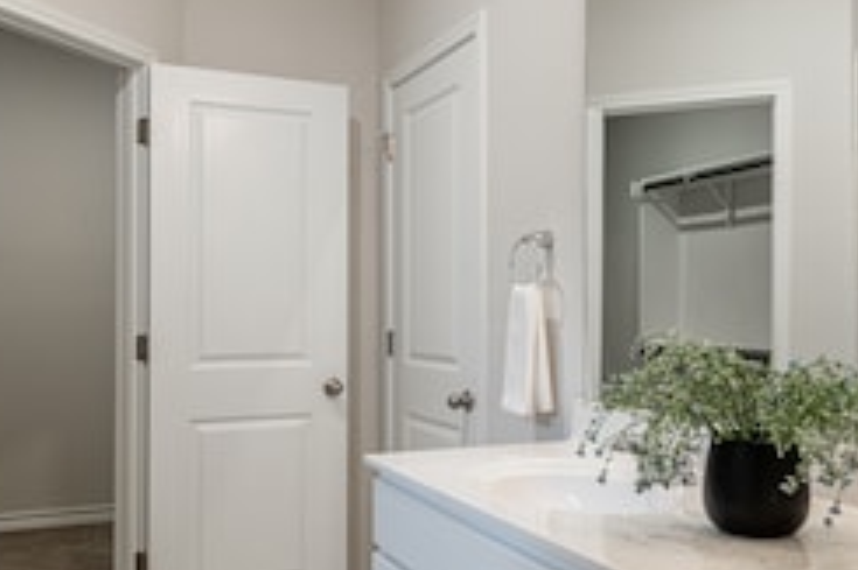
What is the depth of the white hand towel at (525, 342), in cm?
229.1
